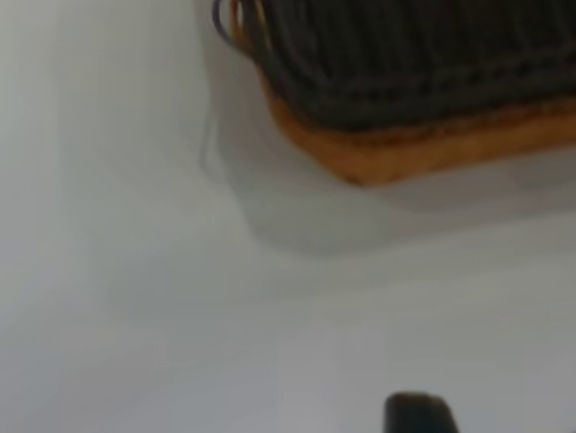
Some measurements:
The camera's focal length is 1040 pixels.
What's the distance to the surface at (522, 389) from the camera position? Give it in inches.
Approximately 20.1 in.
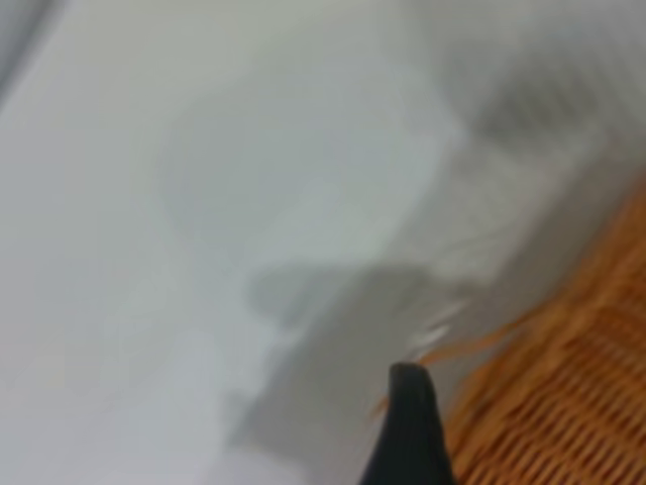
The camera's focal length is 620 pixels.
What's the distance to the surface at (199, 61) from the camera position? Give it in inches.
Approximately 13.8 in.
